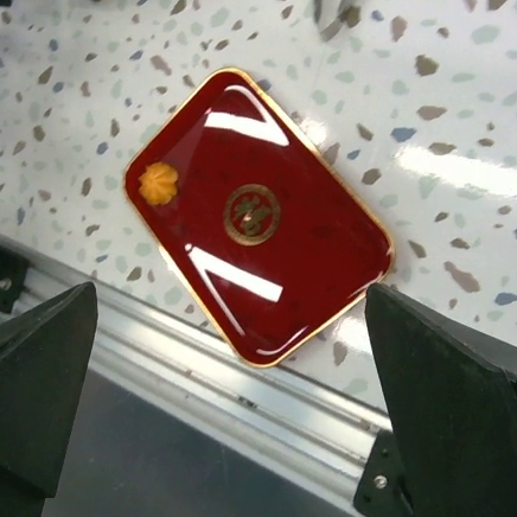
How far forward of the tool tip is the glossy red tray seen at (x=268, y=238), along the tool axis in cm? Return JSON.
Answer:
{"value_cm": 18.7}
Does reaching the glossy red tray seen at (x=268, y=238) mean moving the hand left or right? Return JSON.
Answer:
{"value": "right"}
